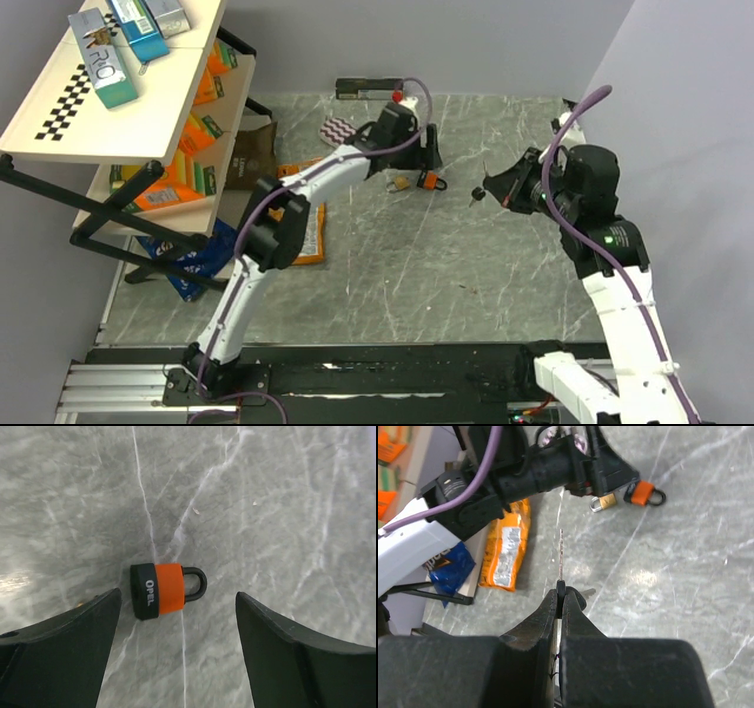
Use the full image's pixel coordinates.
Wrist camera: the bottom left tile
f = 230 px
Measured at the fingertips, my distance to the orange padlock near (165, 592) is 4.2 centimeters.
